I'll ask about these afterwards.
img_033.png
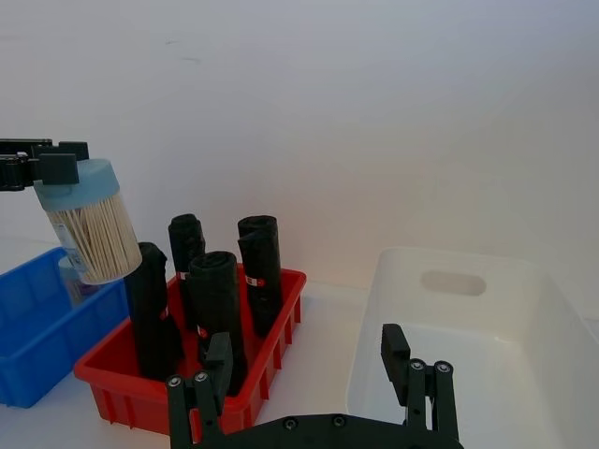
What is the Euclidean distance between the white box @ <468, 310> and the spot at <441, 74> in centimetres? 30.4 cm.
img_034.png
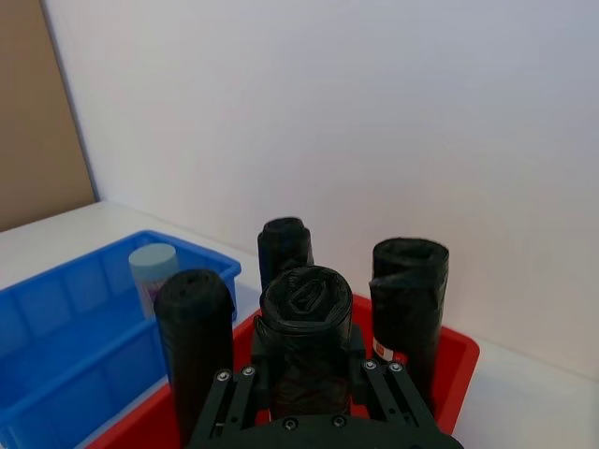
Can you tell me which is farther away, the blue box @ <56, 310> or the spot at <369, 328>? The blue box @ <56, 310>.
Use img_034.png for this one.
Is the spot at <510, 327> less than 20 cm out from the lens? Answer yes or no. No.
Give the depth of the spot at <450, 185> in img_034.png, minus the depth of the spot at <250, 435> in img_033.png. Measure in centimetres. 24.0 cm.
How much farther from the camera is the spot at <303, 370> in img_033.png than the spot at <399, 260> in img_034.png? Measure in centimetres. 21.6 cm.
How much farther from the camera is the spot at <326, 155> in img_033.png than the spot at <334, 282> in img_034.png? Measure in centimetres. 38.8 cm.
